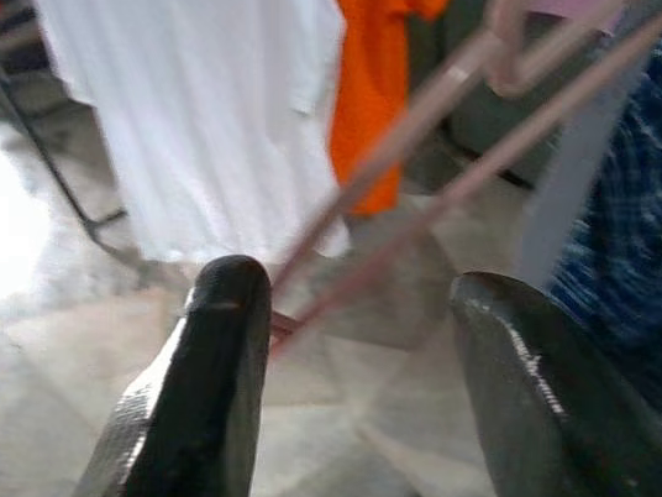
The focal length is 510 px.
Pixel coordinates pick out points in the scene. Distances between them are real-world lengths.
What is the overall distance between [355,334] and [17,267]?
838mm

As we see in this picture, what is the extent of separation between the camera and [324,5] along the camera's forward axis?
71.1 centimetres

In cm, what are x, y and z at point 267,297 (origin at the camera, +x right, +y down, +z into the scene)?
(-1.2, 1.0, 9.7)

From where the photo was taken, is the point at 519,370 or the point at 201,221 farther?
the point at 201,221

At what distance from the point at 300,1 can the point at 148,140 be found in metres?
0.359

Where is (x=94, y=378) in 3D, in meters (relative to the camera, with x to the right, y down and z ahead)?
(-0.445, 0.246, 0.931)

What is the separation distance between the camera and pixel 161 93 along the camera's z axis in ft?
2.707

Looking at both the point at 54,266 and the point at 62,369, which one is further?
the point at 54,266

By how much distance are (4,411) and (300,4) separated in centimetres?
87.3

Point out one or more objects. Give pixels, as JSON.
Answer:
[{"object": "plaid cloth", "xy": [651, 245]}]

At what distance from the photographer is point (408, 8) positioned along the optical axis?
839mm

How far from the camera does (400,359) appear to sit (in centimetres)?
90.3

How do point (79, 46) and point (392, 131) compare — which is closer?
point (392, 131)

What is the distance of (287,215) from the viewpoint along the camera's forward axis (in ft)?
3.140

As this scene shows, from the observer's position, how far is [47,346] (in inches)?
39.28

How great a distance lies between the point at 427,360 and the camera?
89.9cm

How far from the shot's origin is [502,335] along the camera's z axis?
0.249ft

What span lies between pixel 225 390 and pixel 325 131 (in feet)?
2.695
